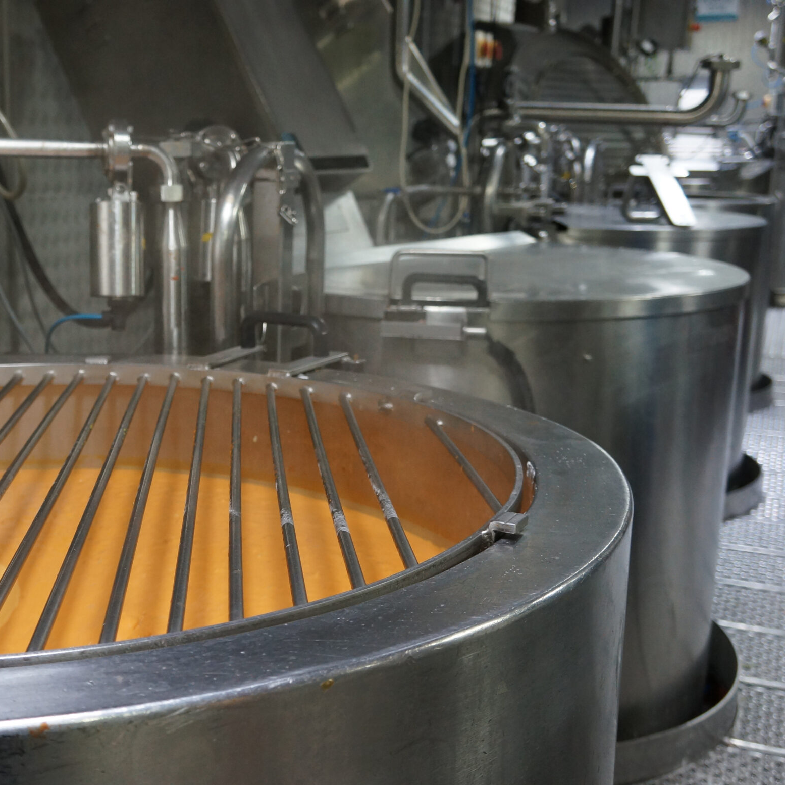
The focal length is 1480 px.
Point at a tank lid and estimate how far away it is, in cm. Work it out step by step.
Pixel: (552, 281)
Edge pixels: (327, 284), (745, 281)
Apparent size = sqrt((745 - 327)^2 + (284 - 281)^2) = 418 px
Real size: about 91.6 cm
Distance = focal length * real size / apparent size = 1480 * 91.6 / 418 = 324.3 cm
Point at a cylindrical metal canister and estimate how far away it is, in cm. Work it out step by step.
Pixel: (602, 389)
Edge pixels: (478, 238), (703, 696)
Apparent size = sqrt((703 - 478)^2 + (696 - 238)^2) = 510 px
Real size: about 108.3 cm
Distance = focal length * real size / apparent size = 1480 * 108.3 / 510 = 314.3 cm
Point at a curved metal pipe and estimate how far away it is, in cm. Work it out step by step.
Pixel: (634, 110)
Edge pixels: (516, 115), (725, 92)
Apparent size = sqrt((725 - 516)^2 + (115 - 92)^2) = 210 px
Real size: about 66.4 cm
Distance = focal length * real size / apparent size = 1480 * 66.4 / 210 = 468.0 cm
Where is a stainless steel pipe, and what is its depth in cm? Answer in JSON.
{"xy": [71, 150], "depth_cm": 266.0}
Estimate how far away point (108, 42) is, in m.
3.72
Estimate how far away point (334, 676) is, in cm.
163.9
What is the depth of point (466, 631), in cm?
169.4
